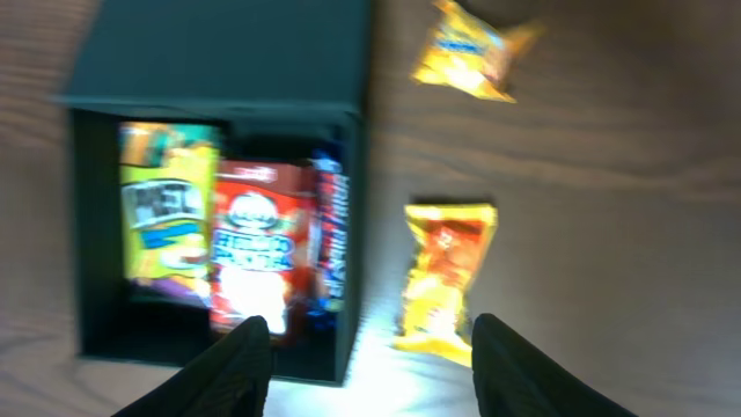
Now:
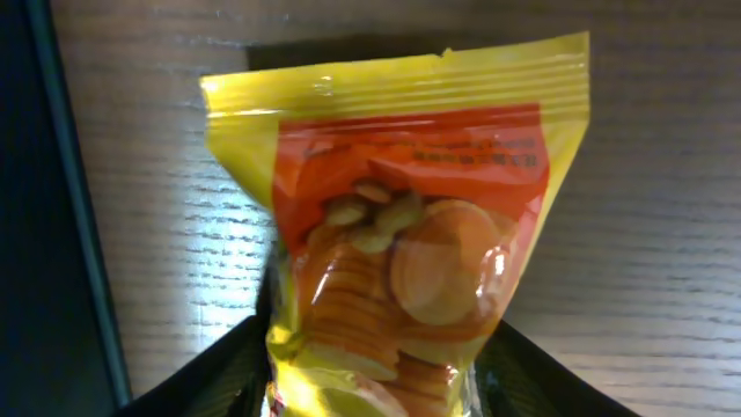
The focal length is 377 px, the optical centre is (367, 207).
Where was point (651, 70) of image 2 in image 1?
[515, 208]
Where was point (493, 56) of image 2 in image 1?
[472, 207]
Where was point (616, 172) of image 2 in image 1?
[510, 233]
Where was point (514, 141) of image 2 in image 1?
[477, 225]
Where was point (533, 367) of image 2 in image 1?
on the gripper
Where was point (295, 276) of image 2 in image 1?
[428, 255]
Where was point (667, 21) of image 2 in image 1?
[516, 197]
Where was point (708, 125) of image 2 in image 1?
[532, 222]
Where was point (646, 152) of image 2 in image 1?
[517, 228]
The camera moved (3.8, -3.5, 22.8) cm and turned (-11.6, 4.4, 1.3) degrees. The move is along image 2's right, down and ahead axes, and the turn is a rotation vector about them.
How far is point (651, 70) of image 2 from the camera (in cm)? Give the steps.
Match in image 1: (515, 208)
Lens distortion: small
With the camera's turn undone = (515, 208) rotated by (11.6, -4.4, -1.3) degrees = (484, 129)
Shift in x = 484 − 651 = -167 px
Pixels from centre = 484 − 367 = 117 px
Depth = (focal length × move right − pixels from centre × move ahead) ÷ shift = (377 × 3.8 − 117 × 22.8) ÷ (-167) = (1432.6 − 2667.6) ÷ (-167) = -1235 ÷ (-167) = 7.4 cm
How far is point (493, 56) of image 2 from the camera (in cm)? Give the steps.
Match in image 1: (472, 207)
Lens distortion: small
With the camera's turn undone = (472, 207) rotated by (11.6, -4.4, -1.3) degrees = (442, 128)
Shift in y = 128 − 56 = 72 px
Pixels from centre = 128 − 207 = -79 px
Depth = (focal length × move down − pixels from centre × move ahead) ÷ shift = (377 × (-3.5) − (-79) × 22.8) ÷ 72 = (-1319.5 − (-1801.2)) ÷ 72 = 481.7 ÷ 72 = 6.7 cm
